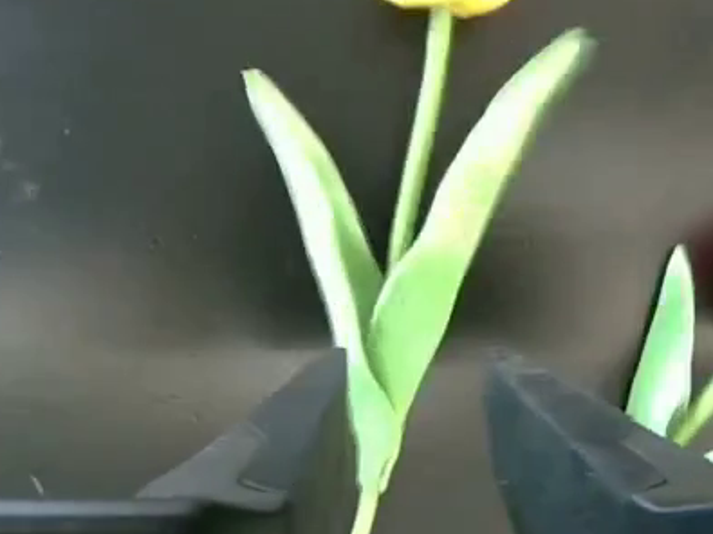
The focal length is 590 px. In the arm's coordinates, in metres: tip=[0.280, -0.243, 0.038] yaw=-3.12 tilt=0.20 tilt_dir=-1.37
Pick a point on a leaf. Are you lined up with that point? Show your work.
Leaf: pixel (378, 417)
Spot straight below the gripper: (424, 346)
Offset right in the picture ~ -0.010 m
Offset up in the picture ~ -0.015 m
Picture right, in the arm's axes = (cos(yaw), sin(yaw)) = (cos(-3.12), sin(-3.12)) = (-1.000, -0.022)
Picture up, in the arm's axes = (-sin(yaw), cos(yaw)) = (0.022, -1.000)
Move = offset right * picture right + offset up * picture up = -0.010 * (-1.000, -0.022) + (-0.015) * (0.022, -1.000) = (0.010, 0.015) m
Target = tip + move = (0.280, -0.243) + (0.010, 0.015) = (0.290, -0.228) m
Length of the move = sqrt(0.010**2 + 0.015**2) = 0.018 m
Lined up (within 0.02 m)? 0.018 < 0.02, so yes
